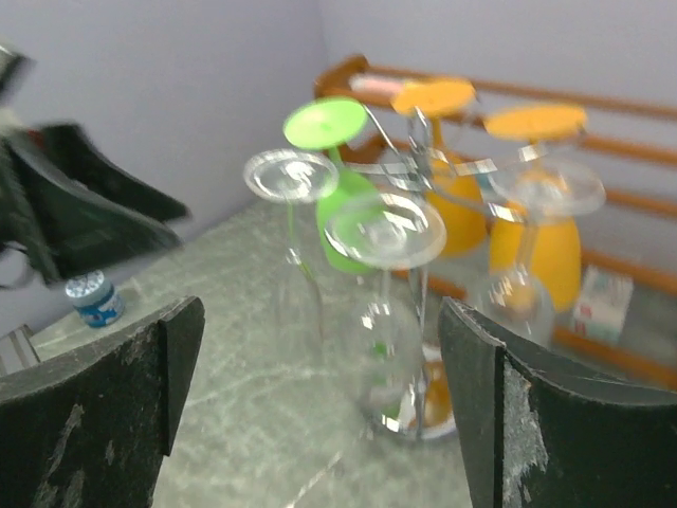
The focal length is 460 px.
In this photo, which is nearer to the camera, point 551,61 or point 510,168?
point 510,168

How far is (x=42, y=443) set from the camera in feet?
0.228

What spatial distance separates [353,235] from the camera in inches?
11.02

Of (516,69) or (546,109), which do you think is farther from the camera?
(516,69)

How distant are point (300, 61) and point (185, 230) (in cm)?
39.9

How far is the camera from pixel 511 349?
95 mm

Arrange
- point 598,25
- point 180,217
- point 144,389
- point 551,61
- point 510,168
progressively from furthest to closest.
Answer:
point 551,61 → point 598,25 → point 180,217 → point 510,168 → point 144,389

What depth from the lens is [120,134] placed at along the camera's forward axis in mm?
720

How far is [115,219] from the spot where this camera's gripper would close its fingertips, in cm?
20.7

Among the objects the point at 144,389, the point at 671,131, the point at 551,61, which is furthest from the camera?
the point at 551,61

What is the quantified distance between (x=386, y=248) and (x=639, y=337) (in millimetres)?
495

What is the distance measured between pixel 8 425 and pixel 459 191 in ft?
1.106

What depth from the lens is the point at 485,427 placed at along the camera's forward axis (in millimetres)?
102

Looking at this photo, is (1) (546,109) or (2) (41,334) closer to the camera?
(1) (546,109)

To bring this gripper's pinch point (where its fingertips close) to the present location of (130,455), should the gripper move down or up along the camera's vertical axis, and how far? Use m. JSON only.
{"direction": "down", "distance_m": 0.025}

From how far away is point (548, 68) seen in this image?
2.032 ft

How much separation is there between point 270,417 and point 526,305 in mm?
366

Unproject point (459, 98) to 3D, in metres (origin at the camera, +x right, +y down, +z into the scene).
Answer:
(0.109, -0.139, 0.410)

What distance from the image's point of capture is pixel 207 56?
765 millimetres

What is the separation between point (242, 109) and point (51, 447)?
2.784 ft

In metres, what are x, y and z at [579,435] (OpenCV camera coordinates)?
(0.033, 0.025, 0.062)

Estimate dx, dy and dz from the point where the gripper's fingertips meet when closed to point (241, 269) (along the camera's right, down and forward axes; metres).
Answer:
(-0.160, 0.008, 0.640)

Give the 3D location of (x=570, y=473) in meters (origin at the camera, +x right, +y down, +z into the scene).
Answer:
(0.033, 0.031, 0.065)

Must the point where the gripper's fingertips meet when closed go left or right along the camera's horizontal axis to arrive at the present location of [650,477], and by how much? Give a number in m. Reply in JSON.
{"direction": "right", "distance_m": 0.042}

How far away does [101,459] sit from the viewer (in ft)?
0.283

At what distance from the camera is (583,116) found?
0.348 meters

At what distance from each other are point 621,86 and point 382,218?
0.462 m
